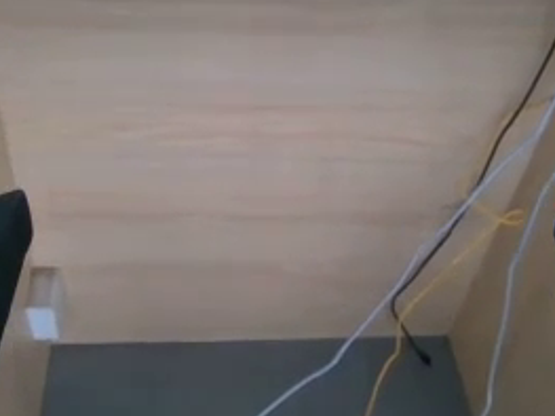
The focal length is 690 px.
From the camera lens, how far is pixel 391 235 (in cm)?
107.0

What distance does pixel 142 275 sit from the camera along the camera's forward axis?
3.476ft

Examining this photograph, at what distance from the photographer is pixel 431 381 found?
1187 millimetres

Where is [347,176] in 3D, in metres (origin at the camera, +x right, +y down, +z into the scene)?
(0.095, -0.040, 0.969)

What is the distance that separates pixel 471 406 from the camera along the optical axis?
1158 mm

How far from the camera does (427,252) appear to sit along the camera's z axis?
1101 mm

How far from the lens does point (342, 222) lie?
103.3 cm

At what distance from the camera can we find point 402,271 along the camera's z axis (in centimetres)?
113.1

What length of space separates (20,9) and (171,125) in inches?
8.82

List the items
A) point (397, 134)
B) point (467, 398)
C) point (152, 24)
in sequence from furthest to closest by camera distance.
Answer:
1. point (467, 398)
2. point (397, 134)
3. point (152, 24)

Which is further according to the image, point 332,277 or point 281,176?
point 332,277

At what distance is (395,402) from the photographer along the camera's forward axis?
45.45 inches

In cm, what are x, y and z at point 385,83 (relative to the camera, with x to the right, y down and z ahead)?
(13.1, -15.1, 87.0)

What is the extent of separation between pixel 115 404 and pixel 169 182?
0.407 metres

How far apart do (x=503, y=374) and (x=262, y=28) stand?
651 mm

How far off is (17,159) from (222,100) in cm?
27.3

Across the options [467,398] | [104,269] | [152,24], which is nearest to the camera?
[152,24]

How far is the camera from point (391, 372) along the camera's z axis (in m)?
1.187

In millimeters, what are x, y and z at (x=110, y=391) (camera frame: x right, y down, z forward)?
(-277, 308, 1112)

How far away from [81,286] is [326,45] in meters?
0.534

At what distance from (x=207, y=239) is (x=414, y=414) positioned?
0.463 m

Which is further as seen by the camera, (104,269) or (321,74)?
(104,269)

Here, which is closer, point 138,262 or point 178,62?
point 178,62
